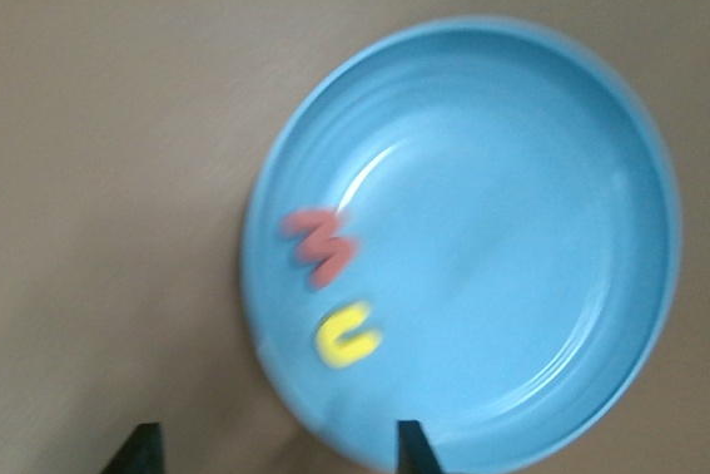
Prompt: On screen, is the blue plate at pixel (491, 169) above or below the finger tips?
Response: above

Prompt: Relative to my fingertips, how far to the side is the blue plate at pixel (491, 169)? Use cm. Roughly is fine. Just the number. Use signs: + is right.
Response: +10

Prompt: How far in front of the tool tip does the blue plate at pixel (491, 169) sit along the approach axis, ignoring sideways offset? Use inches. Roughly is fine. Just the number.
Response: 3

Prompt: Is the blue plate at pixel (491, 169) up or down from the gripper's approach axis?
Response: up

